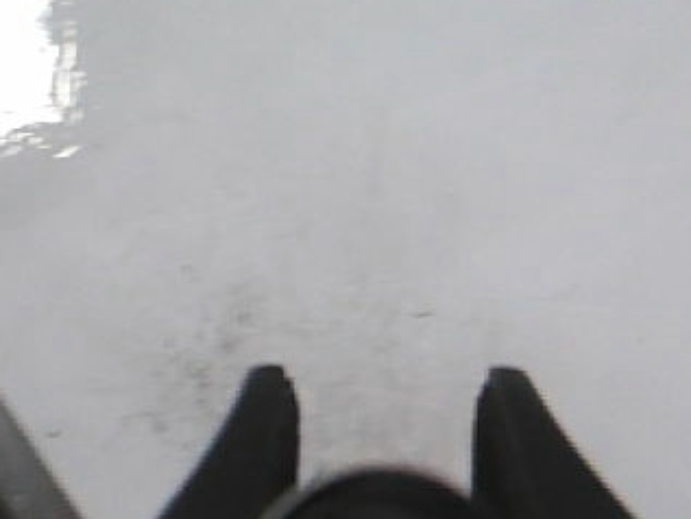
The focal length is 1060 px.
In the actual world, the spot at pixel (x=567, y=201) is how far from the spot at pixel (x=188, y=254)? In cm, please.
15.0 centimetres
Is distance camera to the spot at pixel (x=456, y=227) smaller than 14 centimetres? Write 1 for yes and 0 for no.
0
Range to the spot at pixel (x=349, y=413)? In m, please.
0.338 metres
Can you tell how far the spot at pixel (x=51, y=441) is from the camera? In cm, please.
40.0 centimetres
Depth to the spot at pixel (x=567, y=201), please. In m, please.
0.324 metres
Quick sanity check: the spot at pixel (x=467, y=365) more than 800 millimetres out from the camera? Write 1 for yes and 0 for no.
0
